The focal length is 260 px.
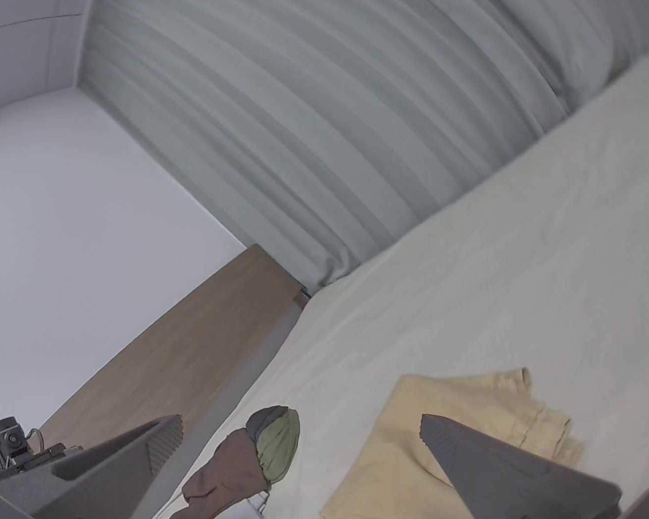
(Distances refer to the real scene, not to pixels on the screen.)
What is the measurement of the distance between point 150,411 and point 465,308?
1.03 meters

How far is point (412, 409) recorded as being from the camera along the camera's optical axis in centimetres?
29.8

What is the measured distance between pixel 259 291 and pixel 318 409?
0.90 m

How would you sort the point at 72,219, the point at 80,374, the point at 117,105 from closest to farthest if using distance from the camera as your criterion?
the point at 80,374 → the point at 72,219 → the point at 117,105

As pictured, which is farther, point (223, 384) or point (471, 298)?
point (223, 384)

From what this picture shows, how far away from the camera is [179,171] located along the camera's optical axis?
54.71 inches

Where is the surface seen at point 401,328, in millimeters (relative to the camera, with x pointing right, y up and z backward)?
(172, -148, -546)

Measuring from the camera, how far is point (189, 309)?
103.9cm

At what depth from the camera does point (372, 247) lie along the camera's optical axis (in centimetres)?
126.8

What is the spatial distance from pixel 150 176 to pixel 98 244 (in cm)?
58.9

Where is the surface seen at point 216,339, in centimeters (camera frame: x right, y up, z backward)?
(-47.4, -34.6, -103.9)

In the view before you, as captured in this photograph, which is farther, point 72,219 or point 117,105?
point 117,105

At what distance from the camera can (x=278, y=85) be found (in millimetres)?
1018

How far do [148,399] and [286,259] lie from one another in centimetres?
95.8

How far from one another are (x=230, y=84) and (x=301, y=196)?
2.093 feet

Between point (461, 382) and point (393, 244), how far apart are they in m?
0.88

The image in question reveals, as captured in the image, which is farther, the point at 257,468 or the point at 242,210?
the point at 242,210

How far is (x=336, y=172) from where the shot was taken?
1115 millimetres

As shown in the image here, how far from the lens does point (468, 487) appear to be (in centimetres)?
5.7

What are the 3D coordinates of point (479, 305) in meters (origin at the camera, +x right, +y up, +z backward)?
(0.269, -0.074, -0.408)

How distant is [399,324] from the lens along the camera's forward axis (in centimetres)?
56.6

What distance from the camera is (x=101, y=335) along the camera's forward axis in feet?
2.56

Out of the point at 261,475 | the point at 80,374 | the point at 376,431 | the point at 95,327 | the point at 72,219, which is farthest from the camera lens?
the point at 72,219
